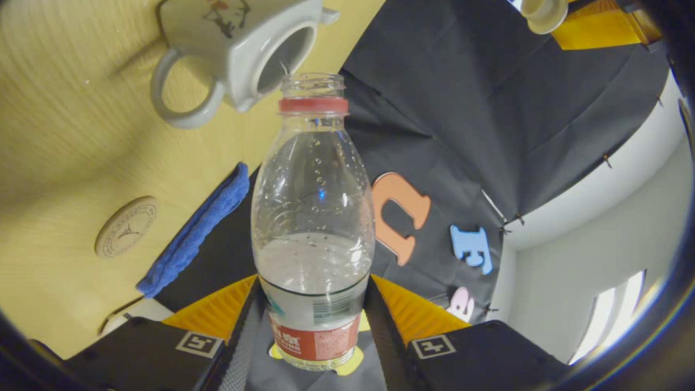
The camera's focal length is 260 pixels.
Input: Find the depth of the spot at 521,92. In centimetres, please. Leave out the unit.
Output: 104
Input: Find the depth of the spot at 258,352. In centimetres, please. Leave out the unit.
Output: 53
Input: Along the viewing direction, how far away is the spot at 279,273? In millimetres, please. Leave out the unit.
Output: 105
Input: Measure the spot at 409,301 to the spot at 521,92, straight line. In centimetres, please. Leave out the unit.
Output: 150
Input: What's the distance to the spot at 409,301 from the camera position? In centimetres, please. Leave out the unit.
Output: 11
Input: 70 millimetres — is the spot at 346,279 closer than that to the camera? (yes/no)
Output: no
